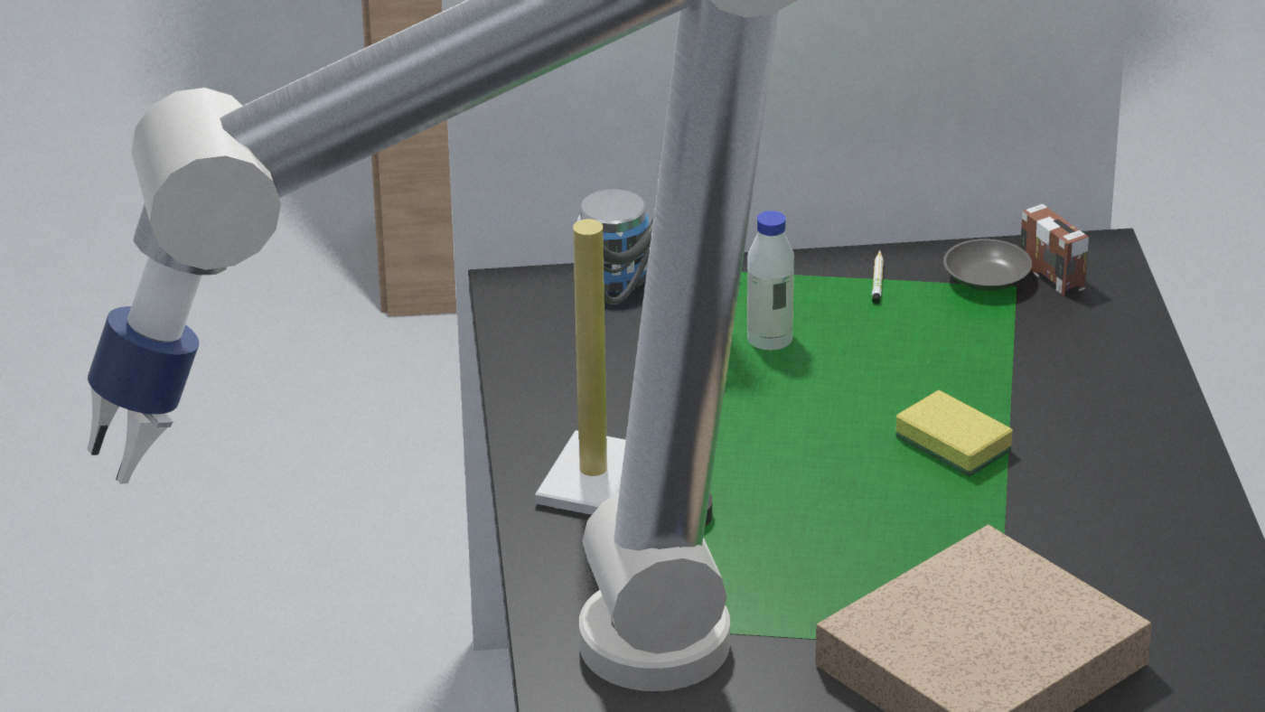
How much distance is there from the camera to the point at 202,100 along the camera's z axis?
9.427 feet

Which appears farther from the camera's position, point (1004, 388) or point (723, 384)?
point (1004, 388)

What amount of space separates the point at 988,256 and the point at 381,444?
1154mm

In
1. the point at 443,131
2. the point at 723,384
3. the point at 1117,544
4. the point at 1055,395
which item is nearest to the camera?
the point at 723,384

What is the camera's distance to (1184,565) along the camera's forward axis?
3339mm

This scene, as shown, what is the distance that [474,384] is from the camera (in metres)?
4.06

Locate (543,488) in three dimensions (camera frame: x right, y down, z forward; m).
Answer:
(-0.089, 0.132, 3.431)

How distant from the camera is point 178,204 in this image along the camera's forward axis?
2.81 metres

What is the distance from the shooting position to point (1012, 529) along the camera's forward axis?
3391 millimetres

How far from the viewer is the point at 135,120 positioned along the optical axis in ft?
17.75

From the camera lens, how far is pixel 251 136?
282.8 cm

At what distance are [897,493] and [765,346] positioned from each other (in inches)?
11.51

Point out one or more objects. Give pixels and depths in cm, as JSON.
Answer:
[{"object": "box", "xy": [983, 635], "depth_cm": 316.9}, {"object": "bottle", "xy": [770, 285], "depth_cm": 361.7}]

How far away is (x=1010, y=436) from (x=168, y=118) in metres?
1.03

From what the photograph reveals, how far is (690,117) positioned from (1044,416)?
2.621 ft

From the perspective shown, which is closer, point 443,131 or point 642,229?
point 642,229

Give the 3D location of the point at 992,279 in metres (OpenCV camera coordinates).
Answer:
(0.396, -0.084, 3.767)

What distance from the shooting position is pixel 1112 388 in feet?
11.80
